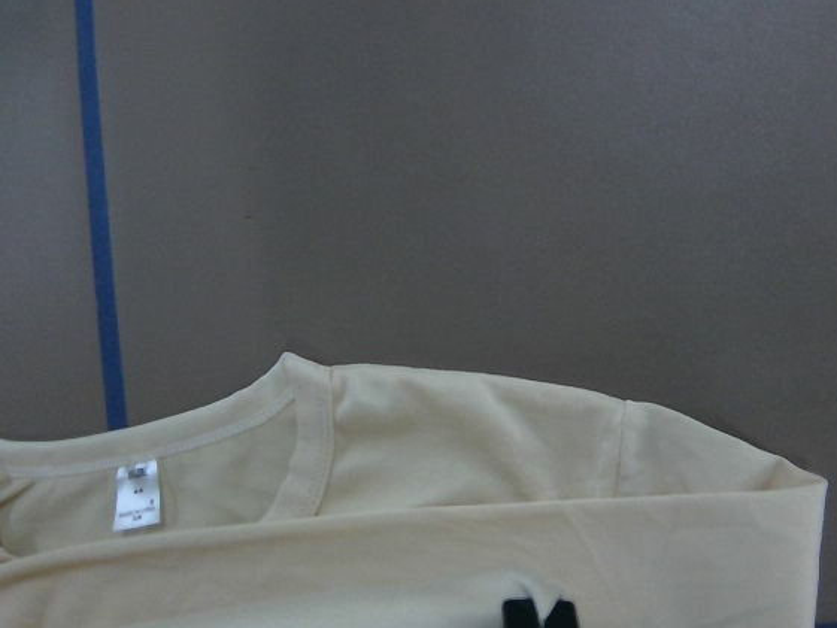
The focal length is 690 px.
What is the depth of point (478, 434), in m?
0.256
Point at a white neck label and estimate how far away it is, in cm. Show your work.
Location: (138, 479)
Opposite edges: (137, 463), (137, 527)
Size in the image = 527 - 463 = 64 px
Real size: about 2.6 cm
Depth = focal length * real size / size in the image = 690 * 2.6 / 64 = 28.0 cm
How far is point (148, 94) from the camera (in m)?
0.317
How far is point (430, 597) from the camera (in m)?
0.195
